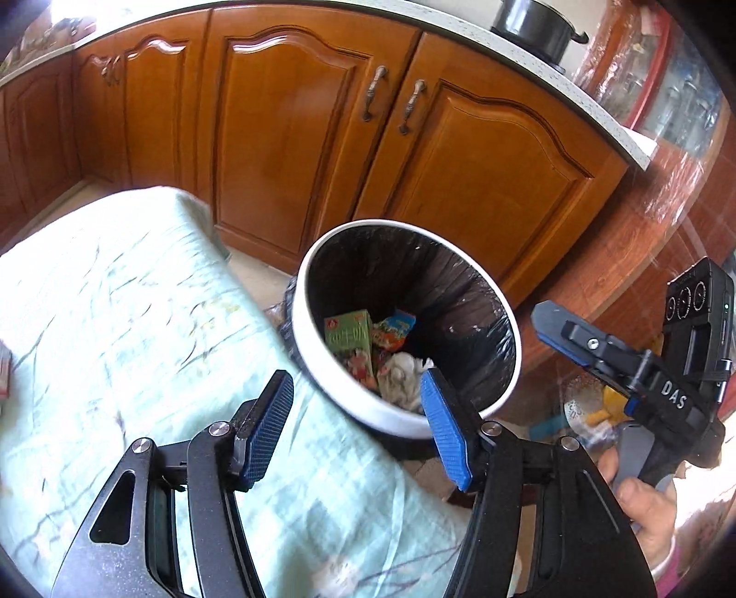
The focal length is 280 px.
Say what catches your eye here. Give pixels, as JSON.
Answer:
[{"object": "bin", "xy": [318, 320]}]

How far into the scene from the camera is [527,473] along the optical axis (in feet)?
0.193

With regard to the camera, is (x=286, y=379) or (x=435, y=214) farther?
(x=435, y=214)

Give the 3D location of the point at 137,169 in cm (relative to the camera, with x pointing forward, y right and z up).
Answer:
(66.2, -72.1, 44.3)

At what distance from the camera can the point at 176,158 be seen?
1.975 ft

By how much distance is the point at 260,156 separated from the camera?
544 mm

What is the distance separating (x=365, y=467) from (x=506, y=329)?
178 millimetres

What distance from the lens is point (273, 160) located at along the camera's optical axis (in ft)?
1.788

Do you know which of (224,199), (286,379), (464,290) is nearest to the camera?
(286,379)

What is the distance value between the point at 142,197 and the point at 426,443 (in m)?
0.368

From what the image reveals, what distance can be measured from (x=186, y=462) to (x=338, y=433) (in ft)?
0.362

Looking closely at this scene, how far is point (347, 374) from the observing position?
6.05 inches

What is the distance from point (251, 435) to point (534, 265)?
61.8 centimetres

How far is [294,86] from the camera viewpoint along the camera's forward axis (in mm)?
413

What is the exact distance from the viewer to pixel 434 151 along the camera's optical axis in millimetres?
442

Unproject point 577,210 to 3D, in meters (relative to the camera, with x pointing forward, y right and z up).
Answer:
(0.396, 0.427, 0.174)

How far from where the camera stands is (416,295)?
0.320 metres

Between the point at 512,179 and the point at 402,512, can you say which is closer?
the point at 402,512
